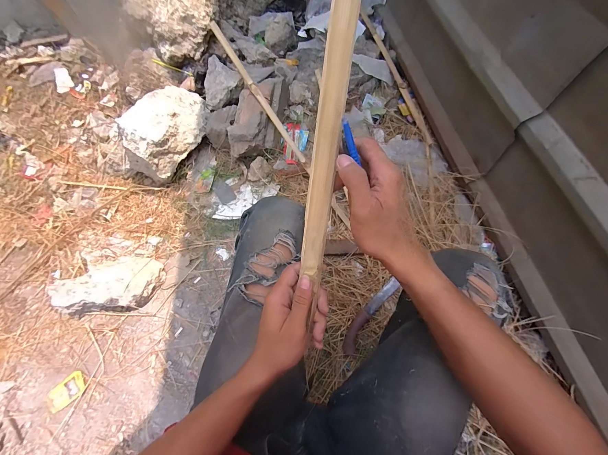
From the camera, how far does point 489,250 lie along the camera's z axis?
0.826m

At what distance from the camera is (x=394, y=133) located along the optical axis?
41.45 inches

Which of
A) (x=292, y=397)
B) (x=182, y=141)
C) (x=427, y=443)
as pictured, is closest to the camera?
(x=427, y=443)

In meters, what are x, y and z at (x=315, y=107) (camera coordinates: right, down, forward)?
(0.046, -0.499, 1.084)

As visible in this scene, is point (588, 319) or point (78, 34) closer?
point (588, 319)

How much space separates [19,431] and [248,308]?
888mm

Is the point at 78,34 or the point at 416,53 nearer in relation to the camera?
the point at 416,53

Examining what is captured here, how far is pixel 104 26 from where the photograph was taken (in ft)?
4.133

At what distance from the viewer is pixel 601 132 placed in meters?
0.521

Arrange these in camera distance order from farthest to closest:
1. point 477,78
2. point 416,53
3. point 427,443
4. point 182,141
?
point 416,53
point 182,141
point 477,78
point 427,443

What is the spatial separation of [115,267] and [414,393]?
2.890ft

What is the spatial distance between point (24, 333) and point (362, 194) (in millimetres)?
1138

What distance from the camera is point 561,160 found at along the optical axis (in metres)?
0.583

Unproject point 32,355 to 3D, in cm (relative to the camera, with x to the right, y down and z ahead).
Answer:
(-81.7, 38.4, 78.8)

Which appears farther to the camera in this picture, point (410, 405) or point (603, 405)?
point (603, 405)

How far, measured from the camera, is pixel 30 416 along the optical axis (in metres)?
0.735

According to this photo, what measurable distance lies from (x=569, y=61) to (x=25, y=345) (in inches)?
62.19

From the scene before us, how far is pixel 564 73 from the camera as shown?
1.822ft

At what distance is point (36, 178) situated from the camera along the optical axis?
1013 millimetres

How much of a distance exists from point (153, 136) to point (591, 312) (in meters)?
1.276

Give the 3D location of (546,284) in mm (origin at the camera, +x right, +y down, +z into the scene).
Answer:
(661, 155, 714)

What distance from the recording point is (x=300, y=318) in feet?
1.001

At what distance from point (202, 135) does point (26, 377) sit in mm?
913
